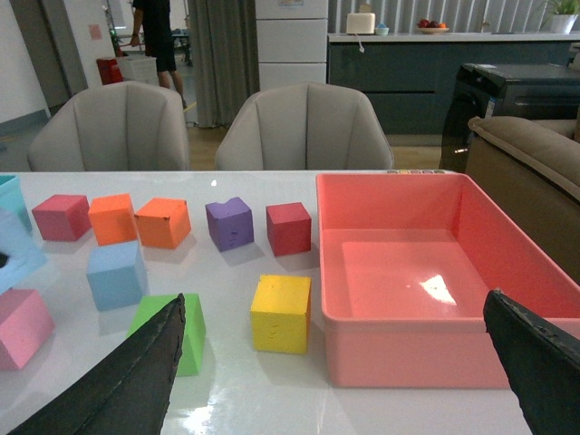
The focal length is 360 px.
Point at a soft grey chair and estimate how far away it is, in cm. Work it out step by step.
Location: (109, 128)
Edge pixels: (45, 126), (185, 125)
Span in pixels = sqrt((185 - 45)^2 + (126 - 125)^2) = 140 px
True span ≈ 42.3 cm
Depth = focal length * true span / span in pixels = 360 * 42.3 / 140 = 108.8 cm
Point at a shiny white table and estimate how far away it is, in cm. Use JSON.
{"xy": [263, 389], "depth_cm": 36.7}
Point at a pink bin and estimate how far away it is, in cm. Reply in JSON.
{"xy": [408, 353], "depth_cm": 32.6}
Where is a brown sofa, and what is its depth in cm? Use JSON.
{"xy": [530, 163], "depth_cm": 123.0}
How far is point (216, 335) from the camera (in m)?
0.429
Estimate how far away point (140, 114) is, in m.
1.071
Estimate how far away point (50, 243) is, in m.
0.614
